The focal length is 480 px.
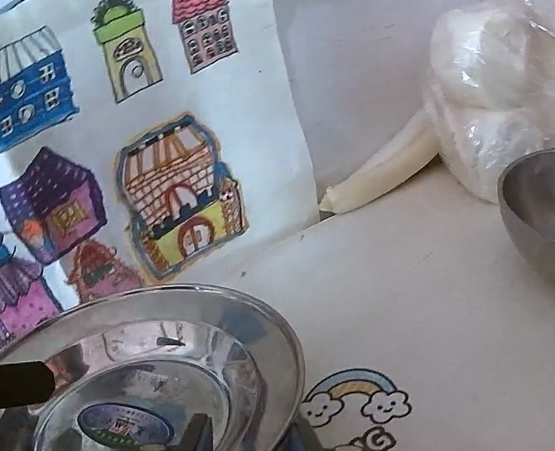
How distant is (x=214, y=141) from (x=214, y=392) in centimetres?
18.9

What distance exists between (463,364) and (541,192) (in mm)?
128

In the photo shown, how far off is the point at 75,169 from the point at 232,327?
158 mm

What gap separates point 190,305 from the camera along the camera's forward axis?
0.671ft

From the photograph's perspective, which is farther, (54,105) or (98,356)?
(54,105)

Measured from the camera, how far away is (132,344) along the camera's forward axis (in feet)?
0.648

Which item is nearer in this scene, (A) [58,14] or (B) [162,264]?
(A) [58,14]

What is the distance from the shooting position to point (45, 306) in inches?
11.65

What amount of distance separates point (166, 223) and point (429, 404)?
0.202 m

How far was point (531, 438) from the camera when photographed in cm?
17.9

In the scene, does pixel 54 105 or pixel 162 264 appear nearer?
pixel 54 105

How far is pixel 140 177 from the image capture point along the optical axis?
30.3 cm

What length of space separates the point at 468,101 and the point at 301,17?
127mm

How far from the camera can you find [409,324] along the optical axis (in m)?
0.260

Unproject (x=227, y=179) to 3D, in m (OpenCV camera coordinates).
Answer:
(-0.034, -0.032, 0.331)

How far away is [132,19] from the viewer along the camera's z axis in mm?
265

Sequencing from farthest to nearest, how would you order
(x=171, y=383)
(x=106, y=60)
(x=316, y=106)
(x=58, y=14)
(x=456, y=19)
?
(x=316, y=106) → (x=456, y=19) → (x=106, y=60) → (x=58, y=14) → (x=171, y=383)

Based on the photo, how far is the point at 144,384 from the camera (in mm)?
184

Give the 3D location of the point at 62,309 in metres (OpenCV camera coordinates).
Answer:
(-0.146, 0.054, 0.302)

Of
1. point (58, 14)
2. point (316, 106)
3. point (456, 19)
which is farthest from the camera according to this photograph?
point (316, 106)

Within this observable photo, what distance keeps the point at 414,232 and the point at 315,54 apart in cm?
14.4

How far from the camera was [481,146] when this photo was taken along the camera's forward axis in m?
0.315

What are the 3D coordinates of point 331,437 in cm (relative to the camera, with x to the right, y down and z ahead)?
(2.6, 9.8, 21.0)
